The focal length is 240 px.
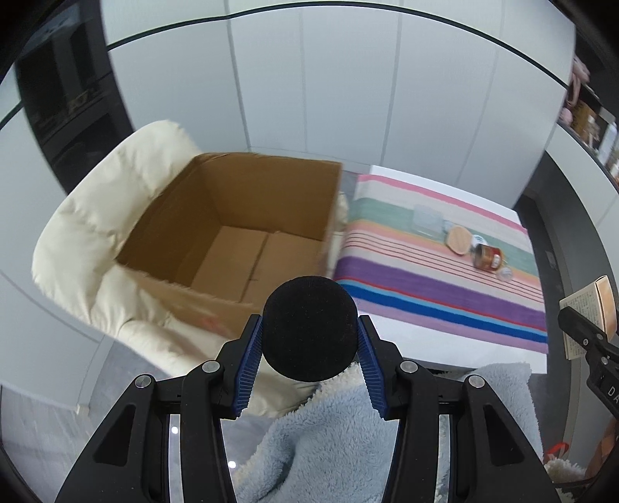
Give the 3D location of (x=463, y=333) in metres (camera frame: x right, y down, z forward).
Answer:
(0.300, 0.140, 0.378)

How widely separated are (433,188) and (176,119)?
3.592 ft

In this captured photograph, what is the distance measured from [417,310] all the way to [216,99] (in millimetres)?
1351

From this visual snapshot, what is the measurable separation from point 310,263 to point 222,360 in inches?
17.19

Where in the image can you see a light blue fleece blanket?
(341, 437)

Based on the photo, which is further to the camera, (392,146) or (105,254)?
(392,146)

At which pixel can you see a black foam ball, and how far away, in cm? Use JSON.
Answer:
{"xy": [310, 327], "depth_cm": 11.0}

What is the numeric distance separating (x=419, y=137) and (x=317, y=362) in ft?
4.26

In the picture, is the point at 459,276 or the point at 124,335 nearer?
the point at 124,335

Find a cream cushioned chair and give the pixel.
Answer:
[97, 217]

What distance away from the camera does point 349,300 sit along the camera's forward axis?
11.7 cm

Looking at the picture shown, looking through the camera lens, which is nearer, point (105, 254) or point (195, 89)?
point (105, 254)

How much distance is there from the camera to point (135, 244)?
31.1 cm

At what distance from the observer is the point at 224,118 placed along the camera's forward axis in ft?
3.77

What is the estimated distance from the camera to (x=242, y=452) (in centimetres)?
59.8

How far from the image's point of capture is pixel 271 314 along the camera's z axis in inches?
4.50

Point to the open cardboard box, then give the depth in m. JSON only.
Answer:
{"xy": [236, 232], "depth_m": 0.569}

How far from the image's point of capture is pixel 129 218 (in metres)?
0.41

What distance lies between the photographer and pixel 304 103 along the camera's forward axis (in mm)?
1112

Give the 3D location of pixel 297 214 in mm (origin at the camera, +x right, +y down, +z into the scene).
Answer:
(-24, -97, 497)

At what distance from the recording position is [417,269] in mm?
463
